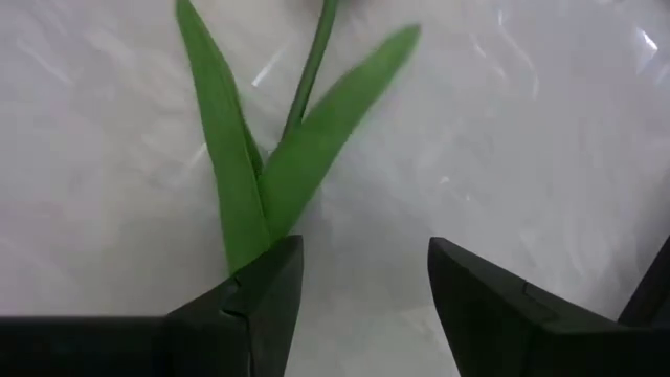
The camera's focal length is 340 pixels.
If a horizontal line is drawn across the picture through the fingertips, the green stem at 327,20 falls above it.
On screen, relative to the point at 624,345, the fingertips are higher.
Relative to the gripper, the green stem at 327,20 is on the left.
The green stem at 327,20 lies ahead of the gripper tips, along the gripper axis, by 2.8 cm.
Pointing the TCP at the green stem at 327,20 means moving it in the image up.
